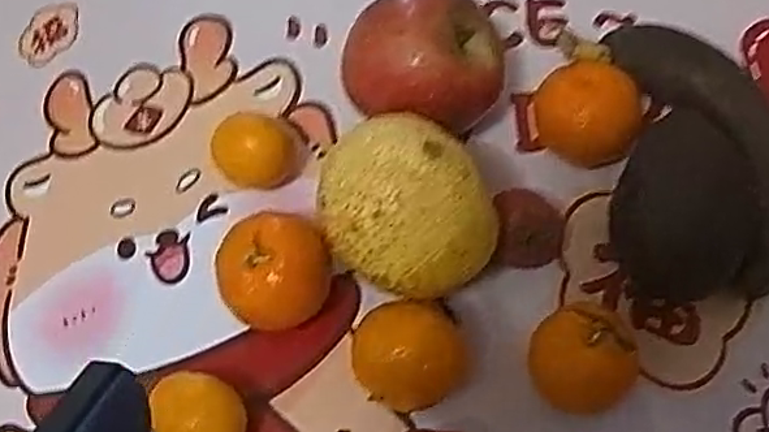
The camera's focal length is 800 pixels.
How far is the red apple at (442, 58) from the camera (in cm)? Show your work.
True size ≈ 6.5 cm
Endpoints: (347, 39), (507, 71)
Size in the image = √((507 - 347)² + (71 - 39)²) = 163 px
Distance from the camera = focal length · true size / size in the image = 800 · 6.5 / 163 = 31.9 cm
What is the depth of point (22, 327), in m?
0.29
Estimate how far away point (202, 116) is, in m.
0.35
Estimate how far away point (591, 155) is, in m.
0.32
